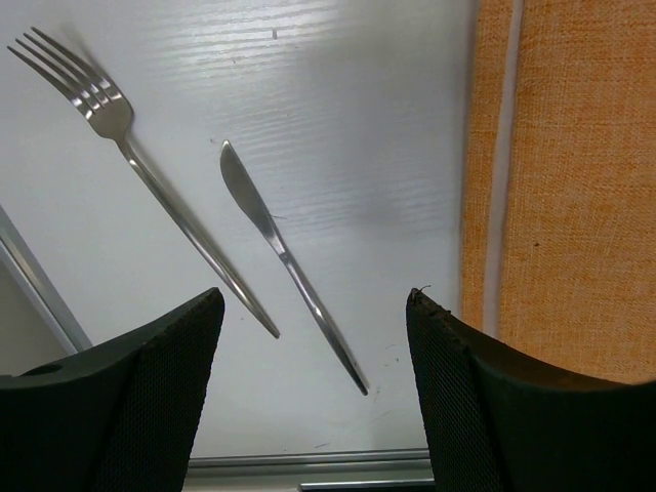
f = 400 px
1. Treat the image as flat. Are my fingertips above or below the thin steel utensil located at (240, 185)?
Below.
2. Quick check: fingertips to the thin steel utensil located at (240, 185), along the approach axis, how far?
Approx. 3.8 inches.
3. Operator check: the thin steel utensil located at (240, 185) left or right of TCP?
Left!
